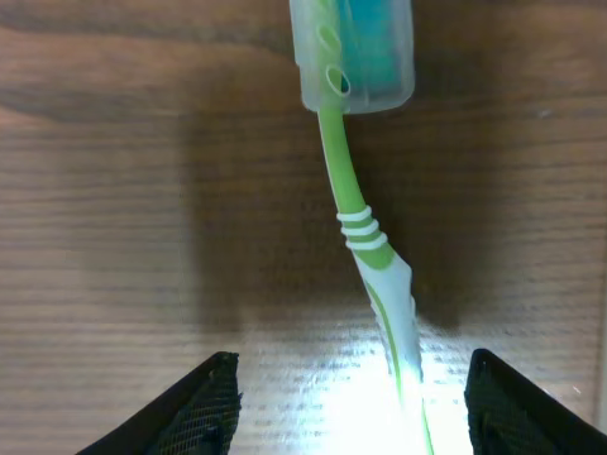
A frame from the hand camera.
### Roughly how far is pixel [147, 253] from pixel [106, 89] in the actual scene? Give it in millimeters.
Estimated: 41 mm.

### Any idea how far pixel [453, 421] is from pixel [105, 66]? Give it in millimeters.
Somewhere around 110 mm.

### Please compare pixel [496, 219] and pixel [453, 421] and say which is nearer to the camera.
pixel [453, 421]

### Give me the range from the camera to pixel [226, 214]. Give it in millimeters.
Maybe 105 mm.

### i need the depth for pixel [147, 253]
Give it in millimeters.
Close to 109 mm.

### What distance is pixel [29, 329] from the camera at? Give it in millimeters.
Its depth is about 117 mm.

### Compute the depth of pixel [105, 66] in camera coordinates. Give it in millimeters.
Maybe 101 mm.

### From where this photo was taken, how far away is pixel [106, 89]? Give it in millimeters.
It's 102 mm away.

